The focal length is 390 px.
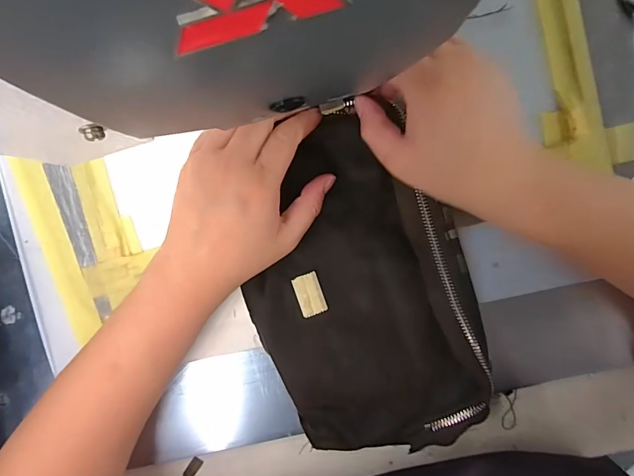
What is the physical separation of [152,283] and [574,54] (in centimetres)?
31.8

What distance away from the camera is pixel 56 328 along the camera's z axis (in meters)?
0.287

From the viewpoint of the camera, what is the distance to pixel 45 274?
0.285 m

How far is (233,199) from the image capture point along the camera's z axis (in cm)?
23.2

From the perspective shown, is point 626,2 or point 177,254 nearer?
point 177,254

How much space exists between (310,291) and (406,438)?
0.436 ft

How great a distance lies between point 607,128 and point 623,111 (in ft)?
0.046

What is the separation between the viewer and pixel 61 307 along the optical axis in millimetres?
287

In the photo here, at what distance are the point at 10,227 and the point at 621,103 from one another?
442 mm

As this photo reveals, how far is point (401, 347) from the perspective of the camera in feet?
0.900

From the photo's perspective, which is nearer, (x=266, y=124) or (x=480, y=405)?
(x=266, y=124)

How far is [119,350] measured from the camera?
23.7 centimetres

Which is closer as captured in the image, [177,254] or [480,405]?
[177,254]

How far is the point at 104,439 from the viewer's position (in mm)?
243

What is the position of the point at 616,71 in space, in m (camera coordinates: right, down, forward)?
(0.199, -0.111, 0.271)

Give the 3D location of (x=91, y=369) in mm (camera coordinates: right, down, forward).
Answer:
(-142, 82, 238)

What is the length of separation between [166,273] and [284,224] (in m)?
0.081

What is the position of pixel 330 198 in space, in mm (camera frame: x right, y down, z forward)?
(9, -28, 278)

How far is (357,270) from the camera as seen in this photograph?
278 millimetres

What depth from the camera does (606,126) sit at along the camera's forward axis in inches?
10.82

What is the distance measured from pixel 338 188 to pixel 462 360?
14.7cm
